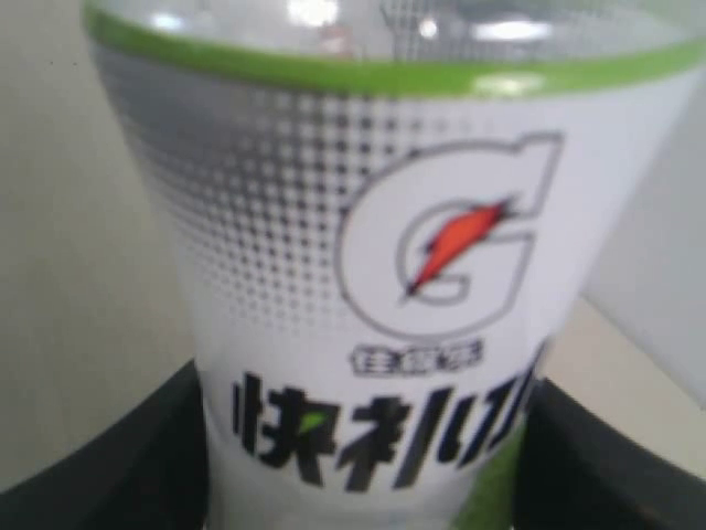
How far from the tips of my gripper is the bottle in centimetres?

approx. 8 centimeters

